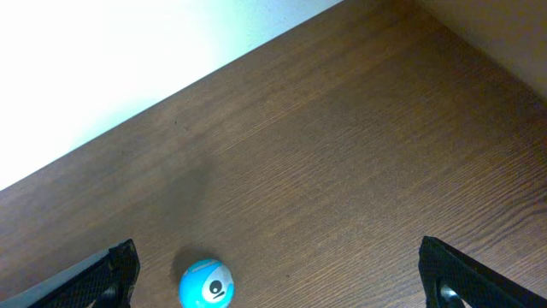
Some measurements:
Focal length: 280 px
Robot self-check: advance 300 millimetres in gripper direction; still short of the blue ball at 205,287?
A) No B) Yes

A) No

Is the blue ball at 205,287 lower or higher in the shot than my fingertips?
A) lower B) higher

A) lower

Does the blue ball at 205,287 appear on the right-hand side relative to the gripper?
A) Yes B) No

B) No

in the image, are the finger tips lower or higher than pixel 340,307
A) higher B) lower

A) higher

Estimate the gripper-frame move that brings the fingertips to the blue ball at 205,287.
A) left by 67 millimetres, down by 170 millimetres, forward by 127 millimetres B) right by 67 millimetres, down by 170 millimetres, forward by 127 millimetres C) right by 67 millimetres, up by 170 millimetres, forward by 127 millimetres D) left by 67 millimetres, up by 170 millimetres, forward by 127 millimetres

A) left by 67 millimetres, down by 170 millimetres, forward by 127 millimetres

